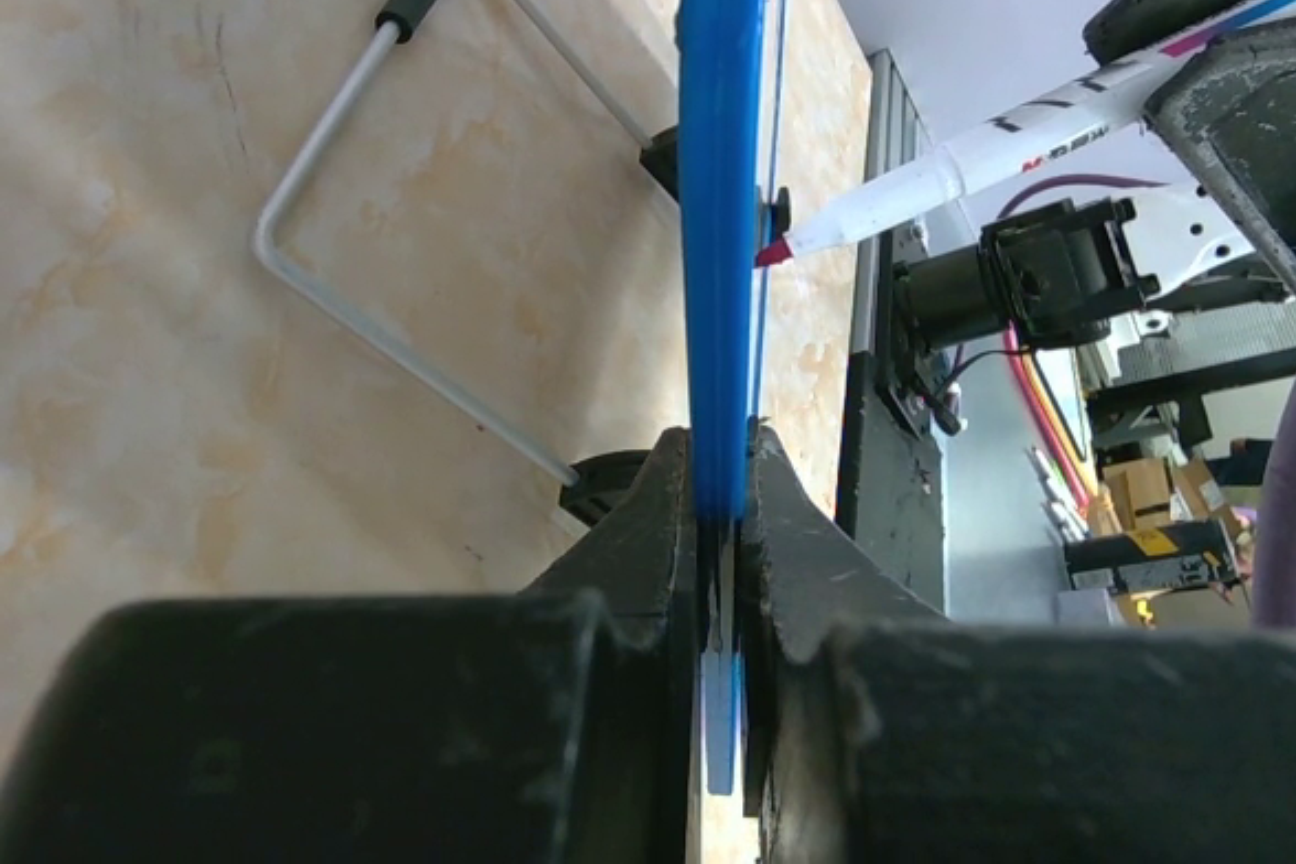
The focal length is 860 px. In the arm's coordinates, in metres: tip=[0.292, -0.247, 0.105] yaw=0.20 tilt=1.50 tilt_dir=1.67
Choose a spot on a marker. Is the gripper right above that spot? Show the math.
Marker: at (997, 153)
Where the gripper would land: (379, 546)
Gap right in the image ≈ -0.006 m (measured parallel to the ground, though from here the point appears right of the landing spot)
Gap up in the image ≈ 0.034 m
Image right, in the arm's axes = (cos(yaw), sin(yaw)) = (cos(0.20), sin(0.20)) = (0.980, 0.199)
Image up, in the arm's axes = (-sin(yaw), cos(yaw)) = (-0.199, 0.980)
Move = gap right × image right + gap up × image up = -0.006 × (0.980, 0.199) + 0.034 × (-0.199, 0.980) = (-0.013, 0.032) m
Target = tip + move = (0.292, -0.247) + (-0.013, 0.032) = (0.279, -0.215) m
Length of the move = √((-0.013)² + 0.032²) = 0.035 m
Lined up (within 0.02 m)? 0.035 ≥ 0.02, so no
